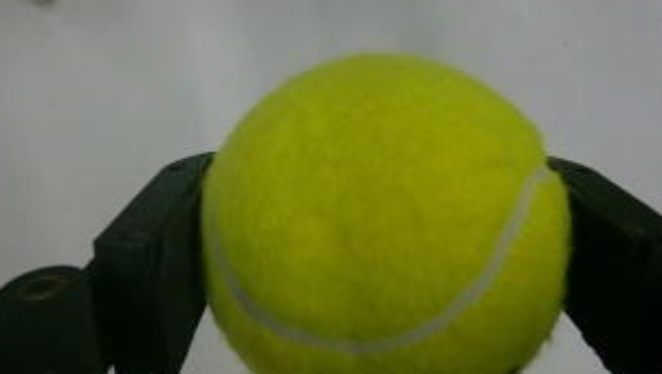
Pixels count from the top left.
> In the actual world, the point at 293,254 is how far from the point at 130,93? Roughly is fine. Write numbers in words.
eighteen centimetres
> In the actual world, the point at 216,335 is how far from the point at 117,342? Roughly is fine. Write numbers in words.
seventeen centimetres
> In the actual world, the point at 258,9 is how far from the point at 159,240? Roughly is fine. Write numbers in words.
nineteen centimetres
> What depth does the camera see the point at 258,9 at? Roughly is fine. Write numbers in words.
twenty-three centimetres
> Give me the range from the camera to the point at 216,335. Roughly is fine. Write numbers in words.
twenty-three centimetres
> Depth estimate for the point at 117,342, please. Roughly is fine. Write numbers in words.
seven centimetres
> Please report the distance between the lens and the point at 130,93. Roughly is fine. Write numbers in words.
twenty-two centimetres
> How far does the point at 414,331 lie from the point of view of this shot? Roughly is fine. Write numbers in words.
seven centimetres
